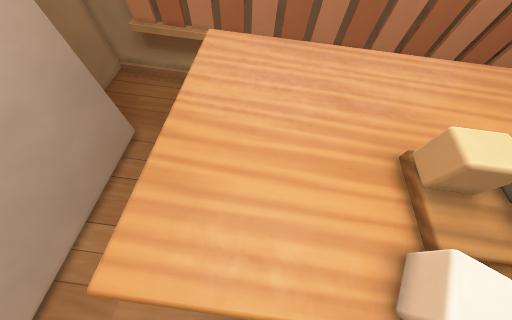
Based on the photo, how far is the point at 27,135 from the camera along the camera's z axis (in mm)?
737

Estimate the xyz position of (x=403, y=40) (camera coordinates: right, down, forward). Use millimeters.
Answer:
(960, -777, 1254)

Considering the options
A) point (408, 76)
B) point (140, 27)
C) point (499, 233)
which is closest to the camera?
point (499, 233)

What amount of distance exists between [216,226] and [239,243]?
0.049 metres

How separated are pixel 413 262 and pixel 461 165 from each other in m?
0.165

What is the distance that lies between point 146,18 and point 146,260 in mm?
1521

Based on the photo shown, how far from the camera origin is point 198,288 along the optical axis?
0.288 m

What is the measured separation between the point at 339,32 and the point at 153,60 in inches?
56.94

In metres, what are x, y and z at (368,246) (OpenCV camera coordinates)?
(0.194, 0.149, 0.332)

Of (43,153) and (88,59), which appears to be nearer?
(43,153)

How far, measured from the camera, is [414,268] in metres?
0.294

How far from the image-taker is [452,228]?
0.323m

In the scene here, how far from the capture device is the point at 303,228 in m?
0.340

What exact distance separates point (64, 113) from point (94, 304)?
2.904 feet

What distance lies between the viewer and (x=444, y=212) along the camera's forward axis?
0.336m

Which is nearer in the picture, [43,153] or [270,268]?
[270,268]

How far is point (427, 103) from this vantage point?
1.708 ft

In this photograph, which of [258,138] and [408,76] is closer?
[258,138]

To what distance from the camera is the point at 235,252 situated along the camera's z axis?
315 millimetres

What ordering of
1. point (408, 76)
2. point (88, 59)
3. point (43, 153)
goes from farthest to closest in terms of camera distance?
point (88, 59) → point (43, 153) → point (408, 76)

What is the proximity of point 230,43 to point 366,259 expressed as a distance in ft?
2.152

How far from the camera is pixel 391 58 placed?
0.615 meters

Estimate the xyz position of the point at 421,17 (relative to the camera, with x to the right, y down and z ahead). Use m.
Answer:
(0.977, -0.841, 1.138)
